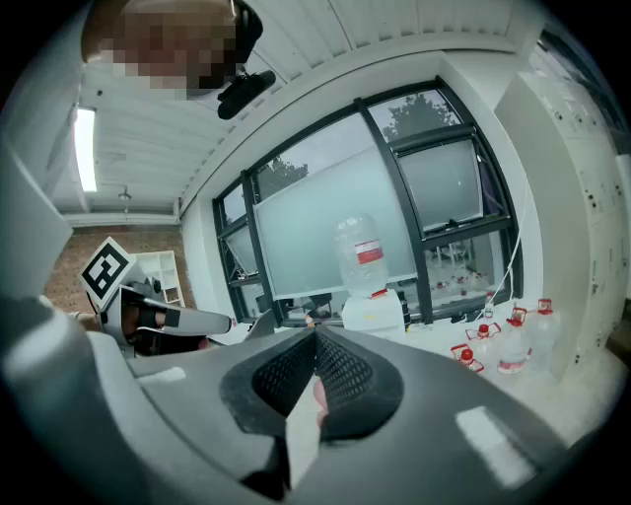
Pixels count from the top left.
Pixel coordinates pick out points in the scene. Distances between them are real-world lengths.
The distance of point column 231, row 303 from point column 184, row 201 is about 6.7 ft.
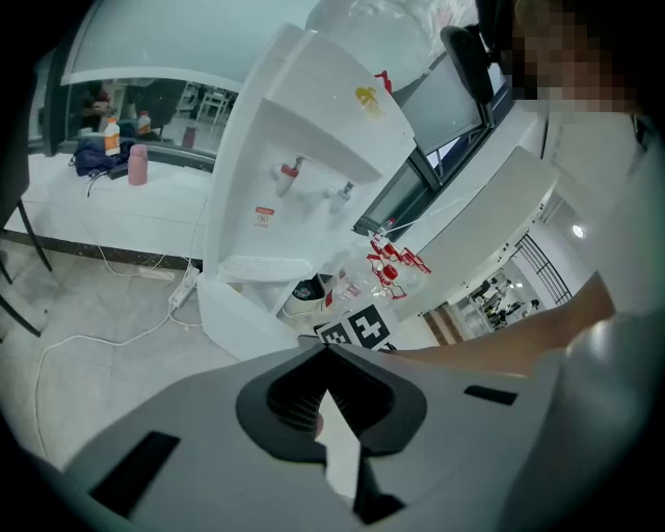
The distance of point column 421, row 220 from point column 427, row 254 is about 1.0 ft.
